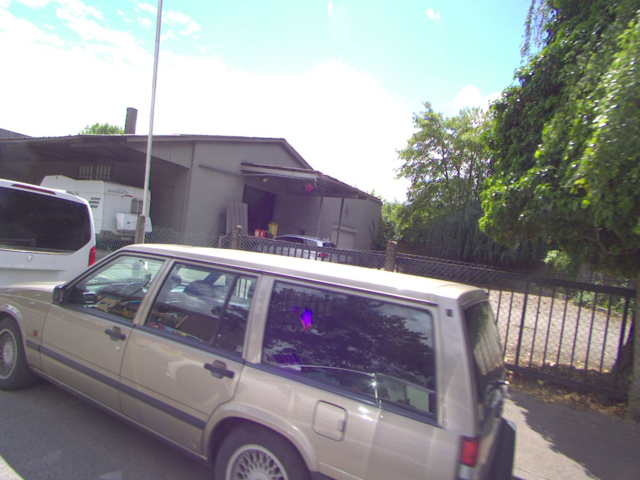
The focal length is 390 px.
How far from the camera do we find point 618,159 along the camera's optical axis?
3437mm

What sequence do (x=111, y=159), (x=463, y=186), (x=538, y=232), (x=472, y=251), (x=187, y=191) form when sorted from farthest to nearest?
1. (x=463, y=186)
2. (x=472, y=251)
3. (x=111, y=159)
4. (x=187, y=191)
5. (x=538, y=232)

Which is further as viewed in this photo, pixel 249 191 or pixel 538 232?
pixel 249 191

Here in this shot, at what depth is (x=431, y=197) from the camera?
33289mm

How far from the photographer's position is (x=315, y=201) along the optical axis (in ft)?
86.6

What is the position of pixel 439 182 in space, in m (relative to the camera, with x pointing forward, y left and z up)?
(33.85, -9.92, 4.65)

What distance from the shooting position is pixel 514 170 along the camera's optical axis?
523cm

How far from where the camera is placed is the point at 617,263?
5111 mm

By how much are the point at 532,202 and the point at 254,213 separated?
17.3 meters

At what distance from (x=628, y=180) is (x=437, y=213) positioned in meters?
29.0

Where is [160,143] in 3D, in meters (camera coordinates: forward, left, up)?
(15.70, 6.44, 3.76)

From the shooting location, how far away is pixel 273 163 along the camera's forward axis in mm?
22035

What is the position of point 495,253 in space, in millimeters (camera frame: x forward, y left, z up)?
(26757, -11563, -865)

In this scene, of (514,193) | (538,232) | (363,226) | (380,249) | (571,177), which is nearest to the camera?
(571,177)

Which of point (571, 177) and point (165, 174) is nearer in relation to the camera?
point (571, 177)

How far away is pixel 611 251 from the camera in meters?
5.19

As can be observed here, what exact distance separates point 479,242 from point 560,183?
96.3ft

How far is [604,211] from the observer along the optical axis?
3.74 metres

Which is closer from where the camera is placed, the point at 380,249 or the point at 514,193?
the point at 514,193

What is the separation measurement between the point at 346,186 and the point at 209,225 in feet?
22.7

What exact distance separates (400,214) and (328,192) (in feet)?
38.4

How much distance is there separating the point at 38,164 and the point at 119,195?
1262 centimetres

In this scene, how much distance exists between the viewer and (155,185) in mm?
18237
